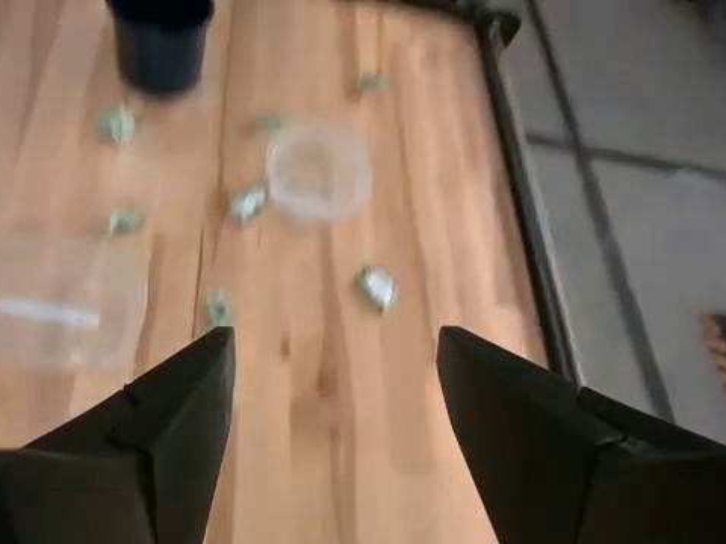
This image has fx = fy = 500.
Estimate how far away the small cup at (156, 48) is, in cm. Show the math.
Actual span ≈ 8.3 cm
Opposite edges: (117, 48), (203, 48)
Apparent span = 203 - 117 = 86 px
Distance = focal length · actual span / apparent span = 500 · 8.3 / 86 = 48.3 cm
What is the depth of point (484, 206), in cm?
57.7
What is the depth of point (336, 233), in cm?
51.0
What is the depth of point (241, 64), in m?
0.572
